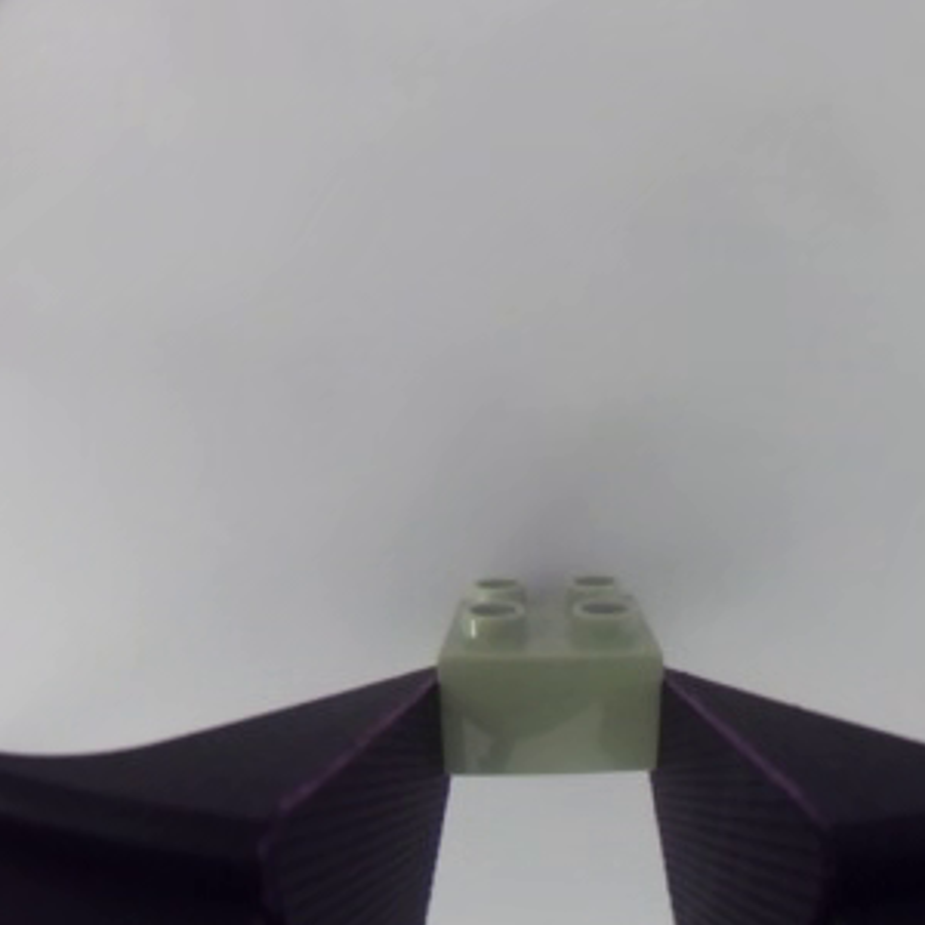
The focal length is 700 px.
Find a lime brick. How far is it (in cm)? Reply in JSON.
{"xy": [553, 673], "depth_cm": 9.4}
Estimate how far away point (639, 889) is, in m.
0.141
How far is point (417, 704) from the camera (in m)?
0.081
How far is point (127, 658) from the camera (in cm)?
12.4
